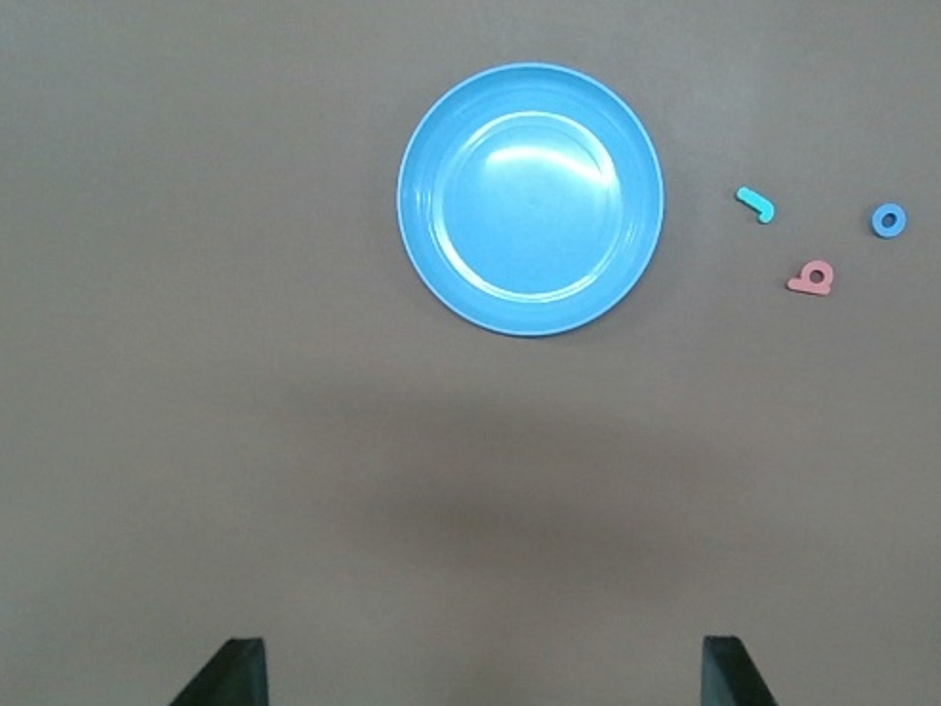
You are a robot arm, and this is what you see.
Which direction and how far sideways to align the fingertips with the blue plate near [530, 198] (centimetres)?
right: 0.7 cm
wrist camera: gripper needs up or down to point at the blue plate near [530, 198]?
up
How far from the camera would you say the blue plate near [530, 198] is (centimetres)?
approximately 56.2 cm
